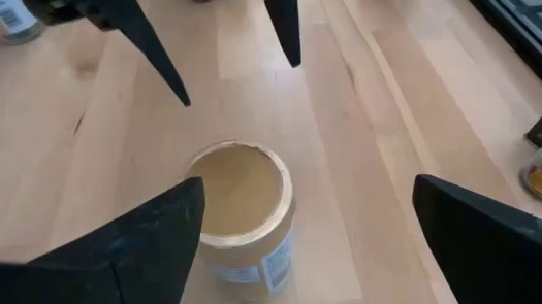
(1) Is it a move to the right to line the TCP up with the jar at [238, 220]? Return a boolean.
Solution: False
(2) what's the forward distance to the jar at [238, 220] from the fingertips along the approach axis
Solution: 3.5 cm
